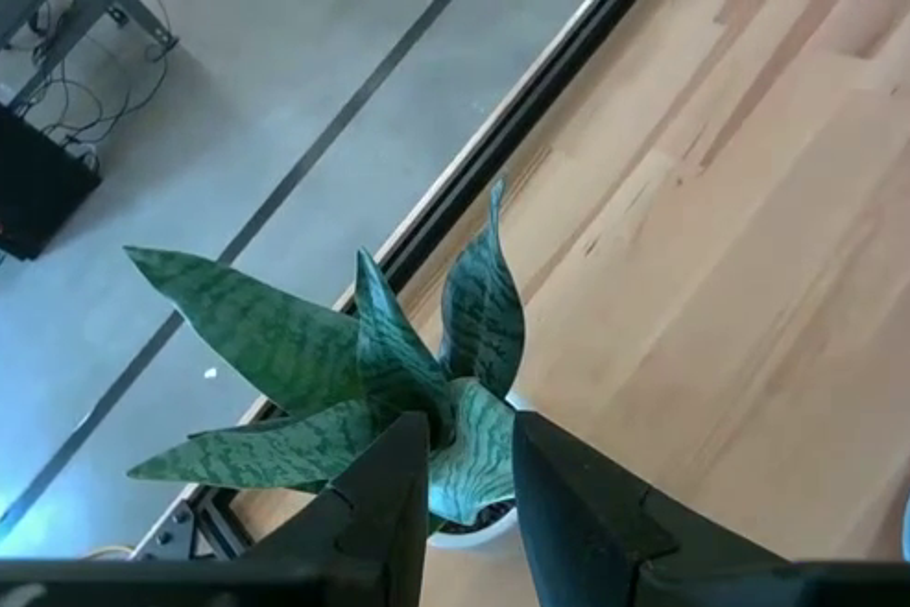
What's the approach-axis offset to the green plant at (346,368) from the fingertips?
A: 2 centimeters
B: 14 centimeters
C: 8 centimeters
D: 4 centimeters
Answer: B
Which direction and how far sideways to align the fingertips with the green plant at (346,368)?
A: 4 centimeters right
B: 4 centimeters left
Answer: B
